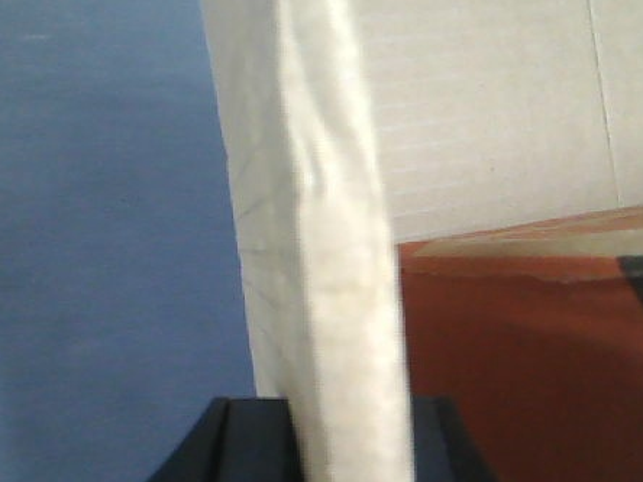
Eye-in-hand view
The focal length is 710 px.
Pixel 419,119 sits 27.1 cm from the camera.
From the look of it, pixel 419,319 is 21.0 cm from the camera.
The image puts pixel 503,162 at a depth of 27.5 cm.
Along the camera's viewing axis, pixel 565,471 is 16.2 cm out.
